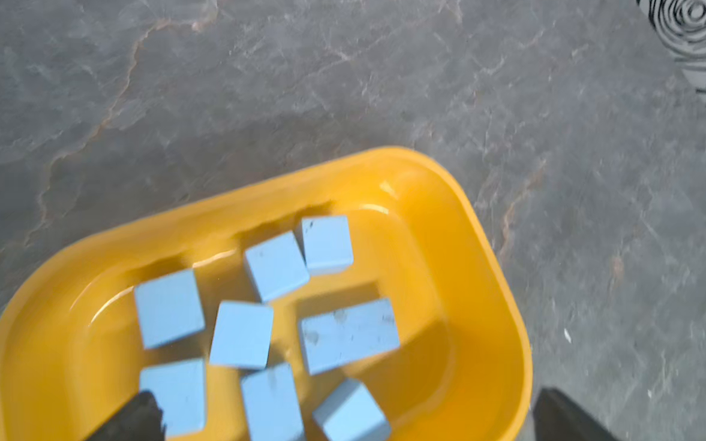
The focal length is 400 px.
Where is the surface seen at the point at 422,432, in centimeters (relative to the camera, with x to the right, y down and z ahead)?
(4.2, 12.0, 26.5)

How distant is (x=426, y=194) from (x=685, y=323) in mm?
286

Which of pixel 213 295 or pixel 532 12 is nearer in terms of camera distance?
pixel 213 295

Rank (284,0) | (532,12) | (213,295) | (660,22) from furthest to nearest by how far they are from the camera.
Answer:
1. (660,22)
2. (532,12)
3. (284,0)
4. (213,295)

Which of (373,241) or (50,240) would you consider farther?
(373,241)

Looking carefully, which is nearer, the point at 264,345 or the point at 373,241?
the point at 264,345

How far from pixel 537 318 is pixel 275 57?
28.0cm

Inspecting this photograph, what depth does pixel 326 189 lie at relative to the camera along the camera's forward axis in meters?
0.242

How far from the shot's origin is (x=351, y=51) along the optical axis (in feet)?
1.079

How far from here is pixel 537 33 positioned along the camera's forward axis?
1.338 feet

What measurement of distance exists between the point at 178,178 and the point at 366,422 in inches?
7.09

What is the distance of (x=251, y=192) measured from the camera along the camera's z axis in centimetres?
21.0

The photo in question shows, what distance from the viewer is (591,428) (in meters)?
0.082

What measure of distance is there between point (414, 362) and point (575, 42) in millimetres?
364

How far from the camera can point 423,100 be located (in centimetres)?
34.0

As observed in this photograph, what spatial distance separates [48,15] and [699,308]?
576 mm

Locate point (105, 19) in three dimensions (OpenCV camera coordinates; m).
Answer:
(-0.177, -0.135, 0.270)

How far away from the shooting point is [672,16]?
50.7cm

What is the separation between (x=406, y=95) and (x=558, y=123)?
161 mm

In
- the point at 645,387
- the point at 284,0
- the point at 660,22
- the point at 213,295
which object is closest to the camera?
the point at 213,295

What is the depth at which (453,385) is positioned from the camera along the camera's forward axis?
0.282 m

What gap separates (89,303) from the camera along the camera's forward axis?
21.7 cm

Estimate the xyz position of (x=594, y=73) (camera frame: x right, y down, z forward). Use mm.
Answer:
(258, -148, 419)
